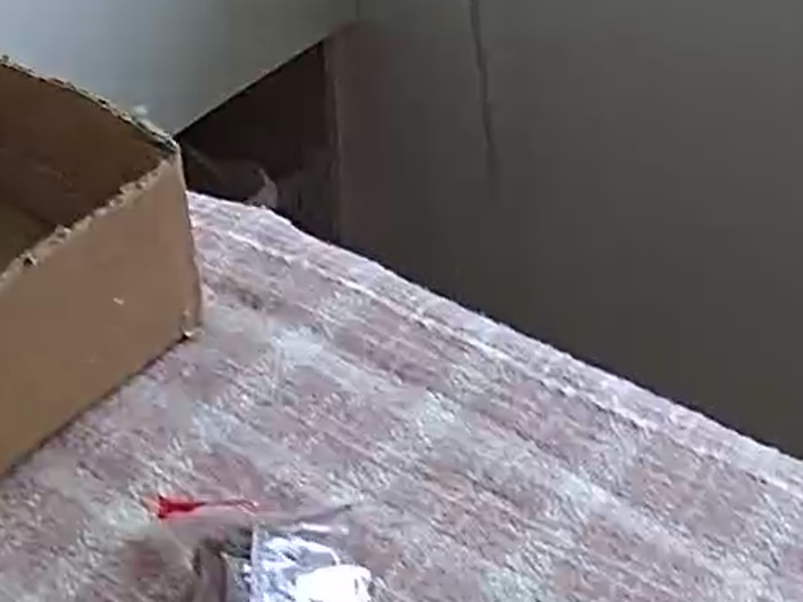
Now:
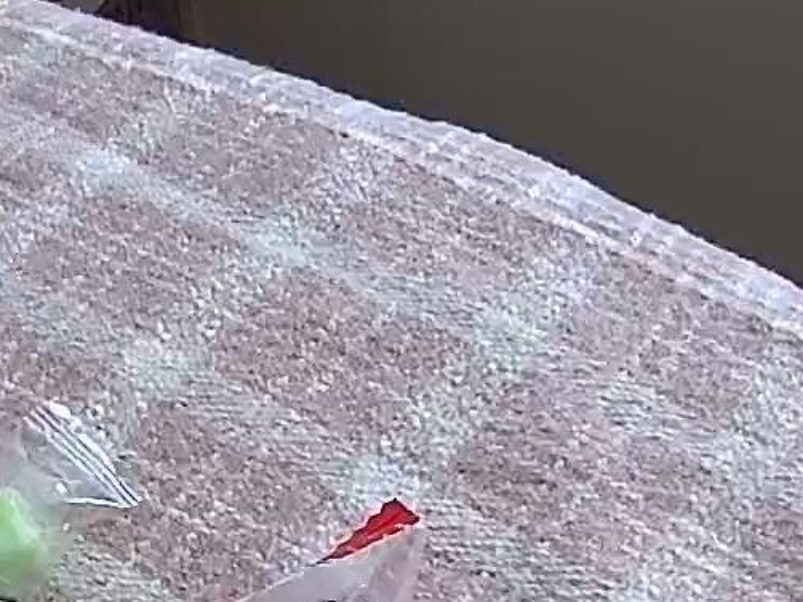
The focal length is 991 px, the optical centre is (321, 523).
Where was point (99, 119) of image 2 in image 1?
[565, 445]
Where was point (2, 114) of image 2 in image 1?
[471, 427]
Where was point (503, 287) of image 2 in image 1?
out of view
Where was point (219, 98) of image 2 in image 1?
[658, 436]
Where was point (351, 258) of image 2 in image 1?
[792, 590]
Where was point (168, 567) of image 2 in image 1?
out of view
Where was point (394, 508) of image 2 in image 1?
out of view
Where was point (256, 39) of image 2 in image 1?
[409, 246]
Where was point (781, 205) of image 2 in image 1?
out of view
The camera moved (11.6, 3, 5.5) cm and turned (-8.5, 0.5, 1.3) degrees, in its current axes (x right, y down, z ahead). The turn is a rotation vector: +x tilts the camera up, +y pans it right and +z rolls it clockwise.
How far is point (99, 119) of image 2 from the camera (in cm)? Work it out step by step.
Match in image 1: (565, 445)
Lens distortion: too large to triangulate
Depth ~ 21.0 cm
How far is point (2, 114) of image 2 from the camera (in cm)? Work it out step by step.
Match in image 1: (471, 427)
Lens distortion: too large to triangulate
Depth ~ 21.5 cm
